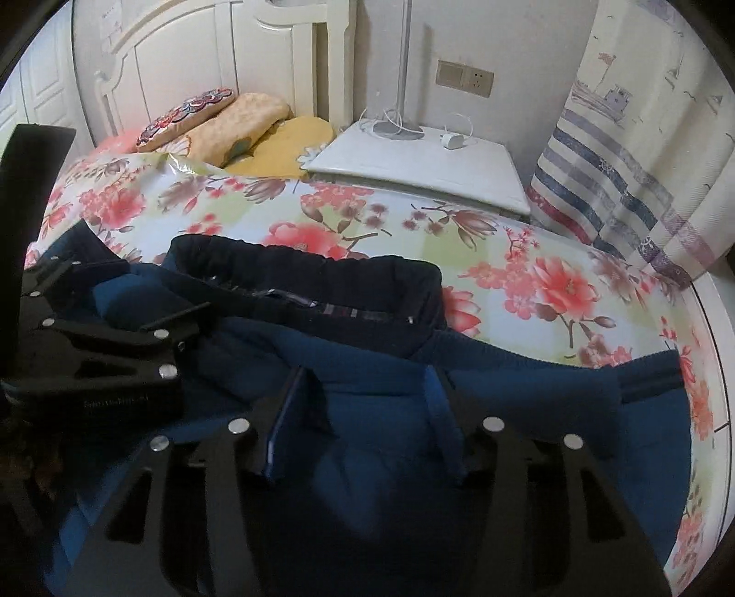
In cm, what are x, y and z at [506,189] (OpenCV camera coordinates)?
(33.1, -26.8, 58.0)

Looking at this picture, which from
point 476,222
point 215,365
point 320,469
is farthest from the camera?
point 476,222

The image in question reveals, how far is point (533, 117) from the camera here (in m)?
0.657

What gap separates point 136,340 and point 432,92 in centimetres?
97.3

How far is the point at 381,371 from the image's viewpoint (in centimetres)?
12.1

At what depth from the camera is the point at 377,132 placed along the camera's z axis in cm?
72.7

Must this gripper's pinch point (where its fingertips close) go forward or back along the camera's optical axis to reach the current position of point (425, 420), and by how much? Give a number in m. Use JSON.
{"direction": "back", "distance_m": 0.021}

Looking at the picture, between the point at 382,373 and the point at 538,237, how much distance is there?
0.778ft

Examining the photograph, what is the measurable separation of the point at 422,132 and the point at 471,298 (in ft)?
2.484

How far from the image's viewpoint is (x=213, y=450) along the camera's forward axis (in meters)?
0.061

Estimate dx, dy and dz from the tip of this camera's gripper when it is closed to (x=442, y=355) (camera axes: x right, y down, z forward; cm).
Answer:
(3.5, -1.1, 0.1)

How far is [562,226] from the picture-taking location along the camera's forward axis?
22.45 inches

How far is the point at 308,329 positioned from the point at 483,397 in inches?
3.52

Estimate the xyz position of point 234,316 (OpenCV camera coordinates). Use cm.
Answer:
(-7.4, 0.8, 14.6)

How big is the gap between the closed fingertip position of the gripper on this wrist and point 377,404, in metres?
0.016

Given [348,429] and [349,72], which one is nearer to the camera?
[348,429]

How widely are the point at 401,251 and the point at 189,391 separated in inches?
7.11

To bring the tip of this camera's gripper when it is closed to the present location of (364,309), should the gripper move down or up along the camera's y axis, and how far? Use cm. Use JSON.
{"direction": "up", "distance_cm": 3.2}

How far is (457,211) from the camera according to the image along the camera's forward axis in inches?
10.41

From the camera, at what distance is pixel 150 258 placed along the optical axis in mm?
217

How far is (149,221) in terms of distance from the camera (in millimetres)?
255

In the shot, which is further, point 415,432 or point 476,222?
point 476,222

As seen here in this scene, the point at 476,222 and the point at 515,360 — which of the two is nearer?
the point at 515,360

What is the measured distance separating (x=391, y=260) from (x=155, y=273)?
164 millimetres

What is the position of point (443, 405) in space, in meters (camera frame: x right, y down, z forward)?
(0.026, 0.035, 0.091)

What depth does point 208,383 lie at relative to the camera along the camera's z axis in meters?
0.115

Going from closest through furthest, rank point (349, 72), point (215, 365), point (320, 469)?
point (320, 469), point (215, 365), point (349, 72)
